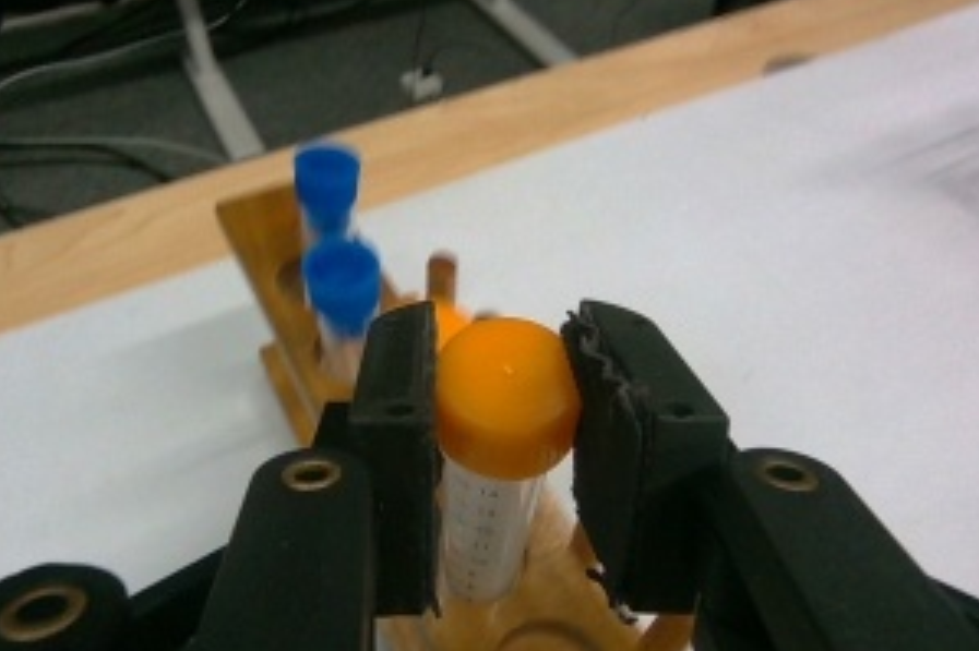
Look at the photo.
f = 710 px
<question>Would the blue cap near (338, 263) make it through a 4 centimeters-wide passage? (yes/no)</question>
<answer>yes</answer>
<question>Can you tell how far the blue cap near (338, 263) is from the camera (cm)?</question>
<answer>15.3 centimeters</answer>
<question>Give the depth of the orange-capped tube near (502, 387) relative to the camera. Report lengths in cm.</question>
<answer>9.4 centimeters</answer>
